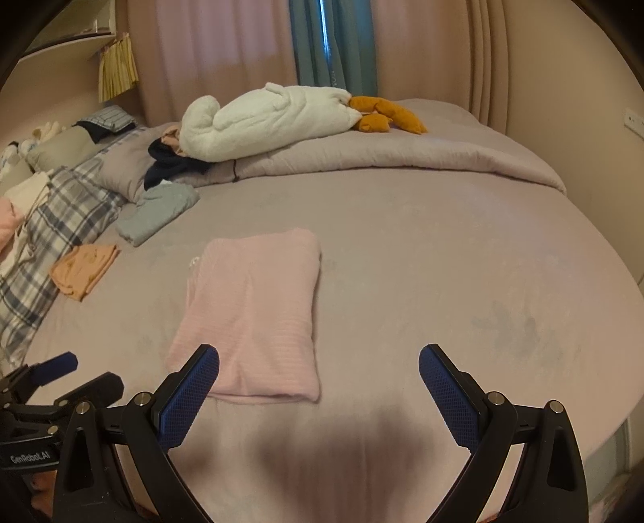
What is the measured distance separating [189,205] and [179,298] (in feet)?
1.04

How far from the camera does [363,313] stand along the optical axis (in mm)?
297

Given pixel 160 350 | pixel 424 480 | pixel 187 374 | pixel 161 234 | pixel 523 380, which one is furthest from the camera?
pixel 161 234

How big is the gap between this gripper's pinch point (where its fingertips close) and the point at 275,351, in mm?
143

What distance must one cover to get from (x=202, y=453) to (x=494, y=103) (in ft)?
5.25

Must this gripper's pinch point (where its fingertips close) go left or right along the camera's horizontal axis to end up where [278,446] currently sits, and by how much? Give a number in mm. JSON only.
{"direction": "left", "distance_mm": 43}

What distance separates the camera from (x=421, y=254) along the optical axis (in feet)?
1.17

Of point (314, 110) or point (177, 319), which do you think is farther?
point (314, 110)

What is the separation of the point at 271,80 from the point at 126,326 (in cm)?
122.2

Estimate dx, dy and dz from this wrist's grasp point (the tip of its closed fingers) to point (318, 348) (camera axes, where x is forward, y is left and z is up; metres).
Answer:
(0.142, 0.005, -0.042)

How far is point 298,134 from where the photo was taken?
0.55m

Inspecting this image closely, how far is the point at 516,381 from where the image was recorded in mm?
201

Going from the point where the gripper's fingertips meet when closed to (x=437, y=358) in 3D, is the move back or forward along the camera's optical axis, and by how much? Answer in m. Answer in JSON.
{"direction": "back", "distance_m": 0.036}

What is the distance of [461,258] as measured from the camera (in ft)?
1.12

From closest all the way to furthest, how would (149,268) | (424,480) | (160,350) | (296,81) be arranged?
(424,480) → (160,350) → (149,268) → (296,81)

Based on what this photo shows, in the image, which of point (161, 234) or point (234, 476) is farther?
point (161, 234)

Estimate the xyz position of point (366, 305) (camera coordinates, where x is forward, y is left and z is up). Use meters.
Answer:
(0.305, -0.056, -0.033)

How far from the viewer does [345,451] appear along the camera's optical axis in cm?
19.1

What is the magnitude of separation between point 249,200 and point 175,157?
338 millimetres

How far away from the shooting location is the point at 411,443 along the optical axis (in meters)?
0.19

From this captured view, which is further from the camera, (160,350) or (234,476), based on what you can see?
(160,350)

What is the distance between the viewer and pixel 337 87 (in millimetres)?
921

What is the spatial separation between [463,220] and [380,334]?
29.2cm

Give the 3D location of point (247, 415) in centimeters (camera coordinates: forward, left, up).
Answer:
(22.2, 7.7, -14.3)

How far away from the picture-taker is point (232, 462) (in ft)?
0.61

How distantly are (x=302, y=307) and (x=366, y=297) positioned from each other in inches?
3.29

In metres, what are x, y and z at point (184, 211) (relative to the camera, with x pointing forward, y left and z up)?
(0.544, 0.349, 0.171)
